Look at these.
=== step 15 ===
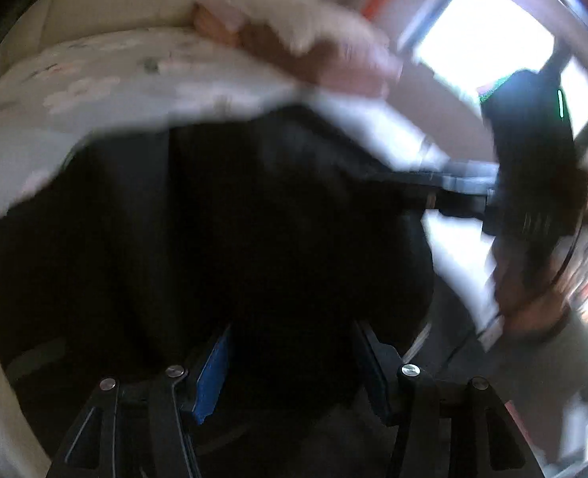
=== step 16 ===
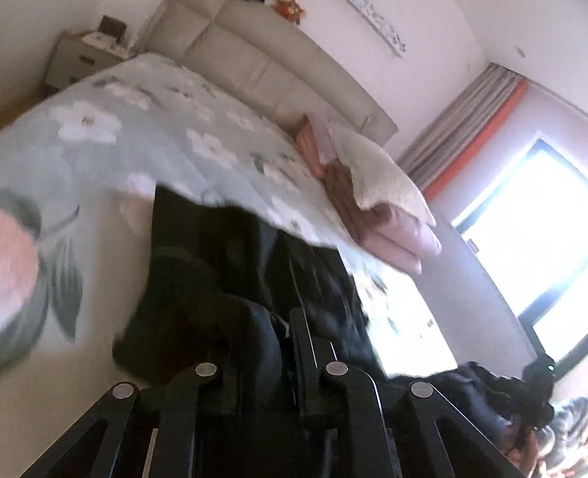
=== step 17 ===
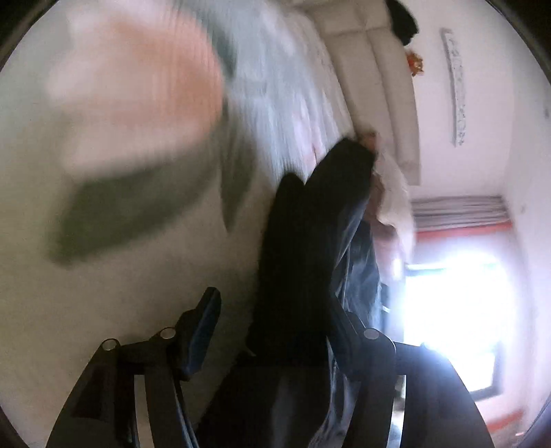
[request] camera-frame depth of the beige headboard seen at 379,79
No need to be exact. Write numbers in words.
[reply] One thousand one hundred sixty-eight millimetres.
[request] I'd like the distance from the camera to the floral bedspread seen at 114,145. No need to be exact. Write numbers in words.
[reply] Seventy-three millimetres.
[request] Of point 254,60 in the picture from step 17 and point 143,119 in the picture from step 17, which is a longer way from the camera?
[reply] Point 254,60 in the picture from step 17.
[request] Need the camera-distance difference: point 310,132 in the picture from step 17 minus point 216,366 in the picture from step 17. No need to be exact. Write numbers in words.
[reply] Two hundred thirty-one millimetres.
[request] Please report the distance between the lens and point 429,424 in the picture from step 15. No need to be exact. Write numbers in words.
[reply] Forty-five millimetres.
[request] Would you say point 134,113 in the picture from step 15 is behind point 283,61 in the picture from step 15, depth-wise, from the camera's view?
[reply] No.
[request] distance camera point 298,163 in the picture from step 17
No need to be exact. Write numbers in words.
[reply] Two hundred eighty-two millimetres.
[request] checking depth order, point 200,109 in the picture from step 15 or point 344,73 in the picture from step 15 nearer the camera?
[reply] Point 200,109 in the picture from step 15.
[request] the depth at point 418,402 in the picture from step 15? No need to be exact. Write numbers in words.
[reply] Fifty-four millimetres.
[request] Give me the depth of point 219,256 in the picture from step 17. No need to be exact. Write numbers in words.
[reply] One hundred thirty-seven millimetres.
